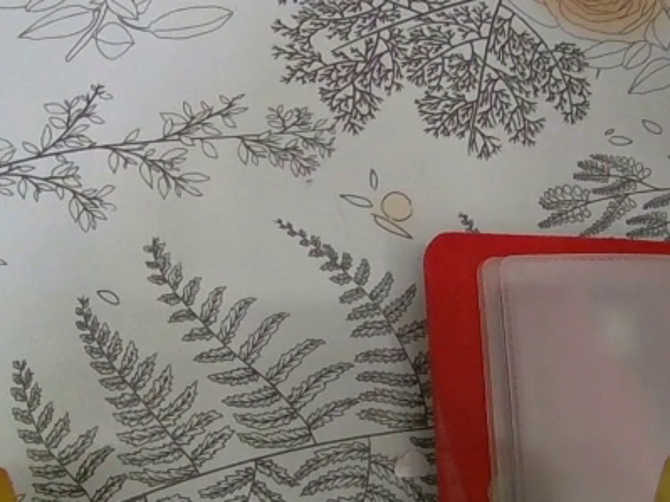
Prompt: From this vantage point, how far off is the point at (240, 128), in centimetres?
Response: 15.5 cm from the camera.

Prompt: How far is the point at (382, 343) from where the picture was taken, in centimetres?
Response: Maybe 14.6 cm.

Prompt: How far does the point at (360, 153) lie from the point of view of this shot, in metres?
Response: Roughly 0.157 m from the viewpoint.

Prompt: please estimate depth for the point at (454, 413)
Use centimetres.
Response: Depth: 13.8 cm.

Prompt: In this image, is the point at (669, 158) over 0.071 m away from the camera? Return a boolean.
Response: true

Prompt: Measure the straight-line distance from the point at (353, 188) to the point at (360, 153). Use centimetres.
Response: roughly 0.9 cm

